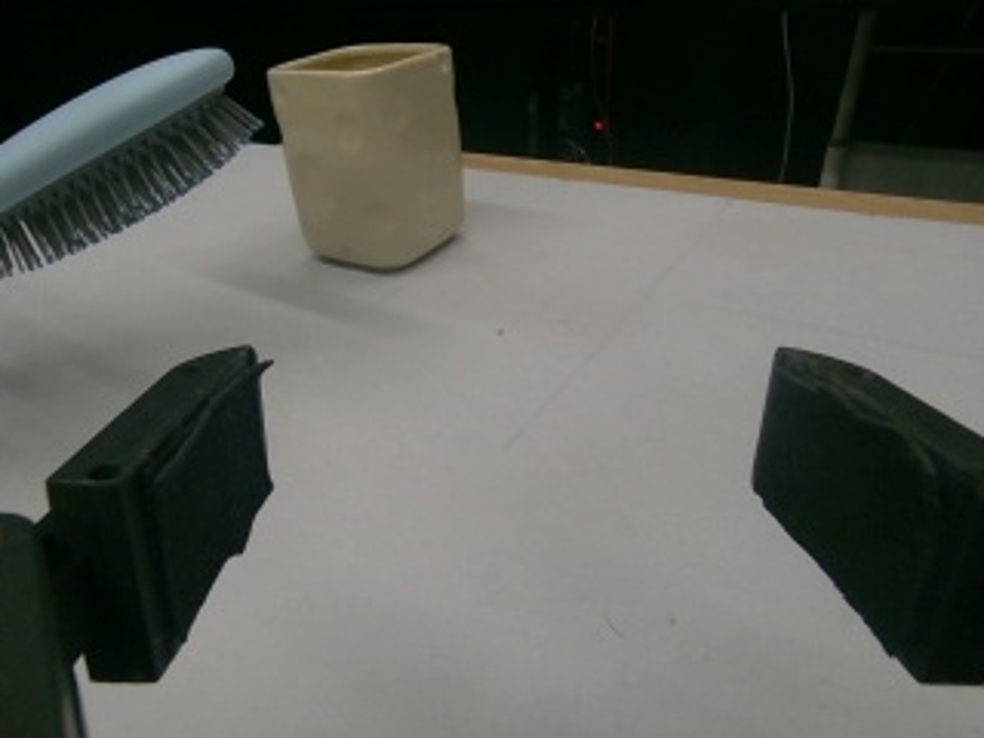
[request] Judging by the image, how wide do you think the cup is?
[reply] 9.7 centimeters.
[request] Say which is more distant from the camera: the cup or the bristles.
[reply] The cup.
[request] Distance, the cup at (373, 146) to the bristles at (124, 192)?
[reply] 12.9 centimeters.
